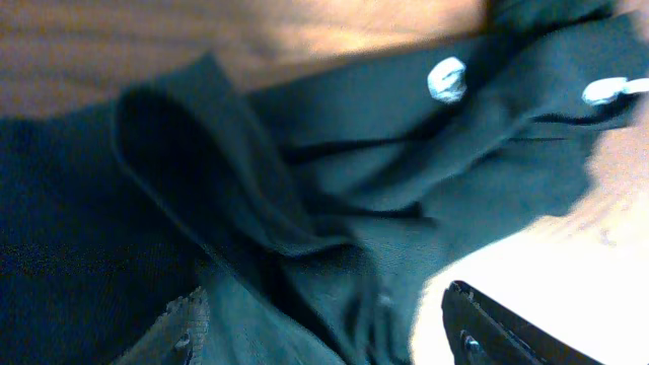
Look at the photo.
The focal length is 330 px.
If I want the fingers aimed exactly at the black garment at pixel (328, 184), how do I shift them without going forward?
1 mm to the right / 8 mm up
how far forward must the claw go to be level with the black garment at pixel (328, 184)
59 mm
